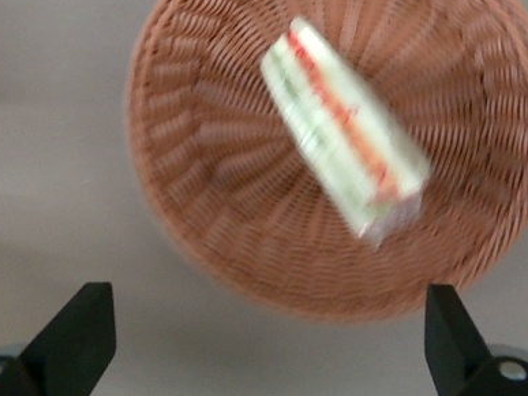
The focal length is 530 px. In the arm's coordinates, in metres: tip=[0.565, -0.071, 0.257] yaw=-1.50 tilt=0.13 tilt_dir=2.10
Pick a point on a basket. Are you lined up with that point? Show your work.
Basket: pixel (202, 198)
Spot straight below the gripper: (322, 151)
Offset right in the picture ≈ -0.103 m
Offset up in the picture ≈ -0.063 m
Picture right, in the arm's axes = (cos(yaw), sin(yaw)) = (cos(-1.50), sin(-1.50)) = (0.071, -0.997)
Picture up, in the arm's axes = (-sin(yaw), cos(yaw)) = (0.997, 0.071)
Move = offset right × picture right + offset up × picture up = -0.103 × (0.071, -0.997) + (-0.063) × (0.997, 0.071) = (-0.070, 0.098) m
Goal = tip + move = (0.565, -0.071) + (-0.070, 0.098) = (0.495, 0.027) m
Distance to move = √((-0.070)² + 0.098²) = 0.120 m
Lined up (within 0.02 m)? 0.120 ≥ 0.02, so no
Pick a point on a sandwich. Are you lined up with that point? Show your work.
Sandwich: pixel (344, 130)
Spot straight below the gripper: (322, 151)
Offset right in the picture ≈ 0.013 m
Offset up in the picture ≈ 0.013 m
Picture right, in the arm's axes = (cos(yaw), sin(yaw)) = (cos(-1.50), sin(-1.50)) = (0.071, -0.997)
Picture up, in the arm's axes = (-sin(yaw), cos(yaw)) = (0.997, 0.071)
Move = offset right × picture right + offset up × picture up = 0.013 × (0.071, -0.997) + 0.013 × (0.997, 0.071) = (0.014, -0.012) m
Goal = tip + move = (0.565, -0.071) + (0.014, -0.012) = (0.579, -0.083) m
Distance to move = √(0.014² + (-0.012)²) = 0.018 m
Lined up (within 0.02 m)? 0.018 < 0.02, so yes
